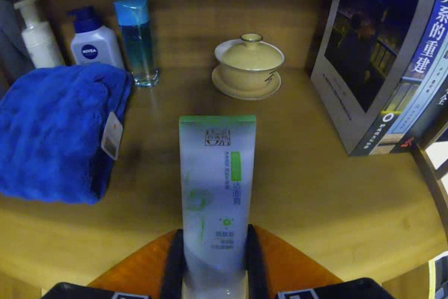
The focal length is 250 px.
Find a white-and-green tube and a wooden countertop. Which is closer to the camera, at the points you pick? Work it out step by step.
White-and-green tube: pixel (215, 208), depth ≈ 11.7 cm
Wooden countertop: pixel (328, 194), depth ≈ 22.4 cm
Comparison: 11.7 < 22.4
Answer: white-and-green tube
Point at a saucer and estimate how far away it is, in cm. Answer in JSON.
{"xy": [246, 94], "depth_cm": 30.5}
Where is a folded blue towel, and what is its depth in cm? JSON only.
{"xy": [52, 133], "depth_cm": 20.3}
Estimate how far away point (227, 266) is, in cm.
11.2
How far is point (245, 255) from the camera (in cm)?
11.5
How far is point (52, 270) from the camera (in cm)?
15.9
